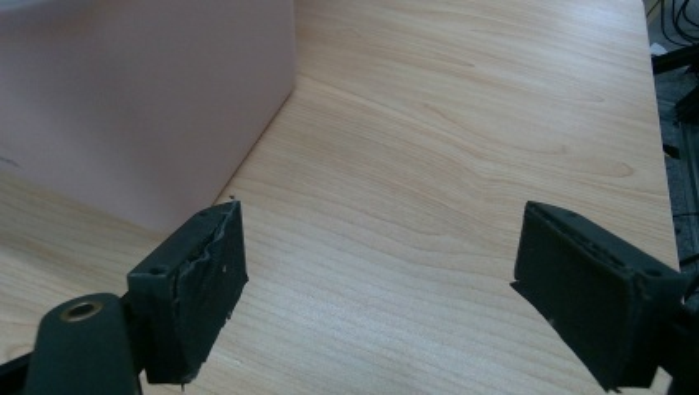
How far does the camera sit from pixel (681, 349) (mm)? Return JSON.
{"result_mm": 61}
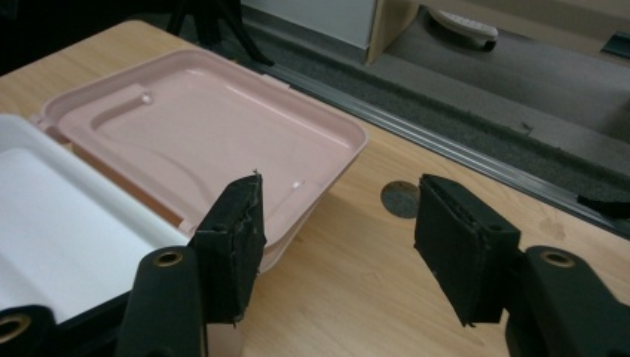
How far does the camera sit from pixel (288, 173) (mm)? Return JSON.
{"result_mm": 253}
